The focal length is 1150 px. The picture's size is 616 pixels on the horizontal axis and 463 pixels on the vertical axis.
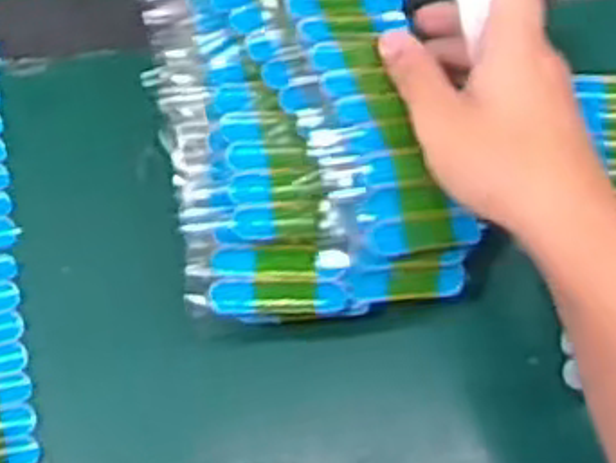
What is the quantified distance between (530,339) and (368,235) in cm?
11.5

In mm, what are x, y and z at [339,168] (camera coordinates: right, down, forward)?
(14, -29, 524)

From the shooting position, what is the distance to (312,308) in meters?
0.53

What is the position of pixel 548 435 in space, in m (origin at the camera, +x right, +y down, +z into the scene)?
(0.114, 0.096, 0.571)

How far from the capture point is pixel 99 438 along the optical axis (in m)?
0.54

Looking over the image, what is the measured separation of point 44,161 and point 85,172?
22 millimetres

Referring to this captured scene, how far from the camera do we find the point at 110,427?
1.774ft

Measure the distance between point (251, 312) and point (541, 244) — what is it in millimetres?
134

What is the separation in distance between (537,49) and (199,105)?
0.16m

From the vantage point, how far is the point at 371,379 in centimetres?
56.6

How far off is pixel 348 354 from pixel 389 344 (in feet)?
0.07

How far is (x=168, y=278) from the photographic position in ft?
1.87

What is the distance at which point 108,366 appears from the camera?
54.9 cm

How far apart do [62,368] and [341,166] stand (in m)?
0.17

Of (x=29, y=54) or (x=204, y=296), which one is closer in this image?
(x=204, y=296)

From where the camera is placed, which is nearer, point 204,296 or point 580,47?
point 204,296

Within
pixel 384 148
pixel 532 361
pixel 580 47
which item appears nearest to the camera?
pixel 384 148

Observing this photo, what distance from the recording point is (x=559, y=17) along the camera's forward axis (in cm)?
65.5

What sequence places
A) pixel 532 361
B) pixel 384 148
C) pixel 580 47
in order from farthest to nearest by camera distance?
1. pixel 580 47
2. pixel 532 361
3. pixel 384 148

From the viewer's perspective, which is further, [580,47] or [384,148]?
[580,47]

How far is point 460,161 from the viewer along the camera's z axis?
49.9 centimetres

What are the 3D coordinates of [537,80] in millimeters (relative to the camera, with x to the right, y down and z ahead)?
(98, -65, 503)

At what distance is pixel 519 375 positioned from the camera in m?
0.58
